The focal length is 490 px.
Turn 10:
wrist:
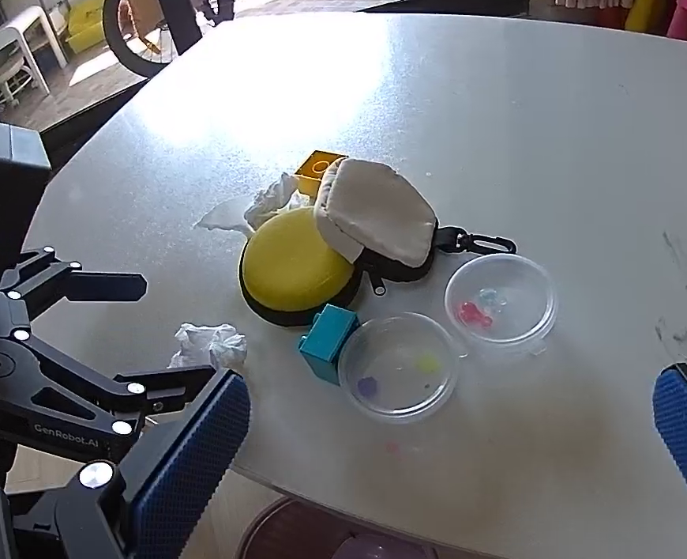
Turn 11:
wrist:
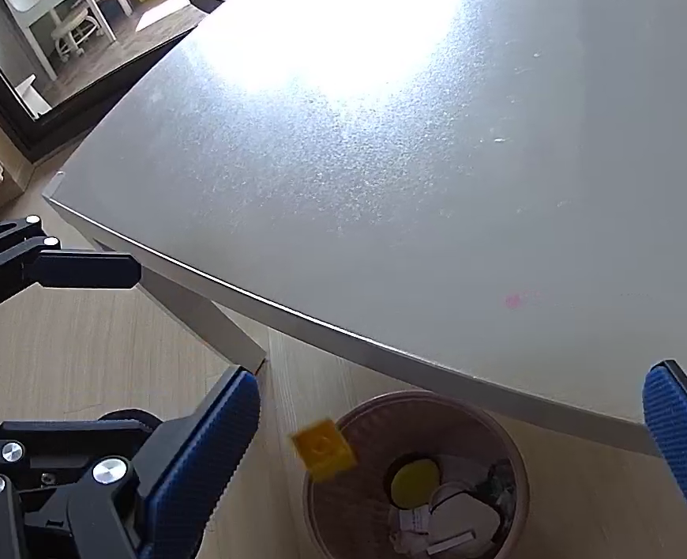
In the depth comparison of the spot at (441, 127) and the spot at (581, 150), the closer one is the spot at (581, 150).
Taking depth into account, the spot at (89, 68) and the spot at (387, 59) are 2.323 m apart.
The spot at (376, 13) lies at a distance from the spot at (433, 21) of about 0.071 m.
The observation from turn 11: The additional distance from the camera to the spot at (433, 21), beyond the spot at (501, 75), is 0.069 m.
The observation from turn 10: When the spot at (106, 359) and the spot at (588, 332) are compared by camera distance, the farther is the spot at (106, 359).
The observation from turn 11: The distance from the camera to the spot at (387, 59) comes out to 0.361 m.
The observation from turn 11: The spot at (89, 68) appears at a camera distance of 2.050 m.
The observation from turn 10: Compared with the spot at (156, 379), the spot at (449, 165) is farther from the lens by 0.154 m.
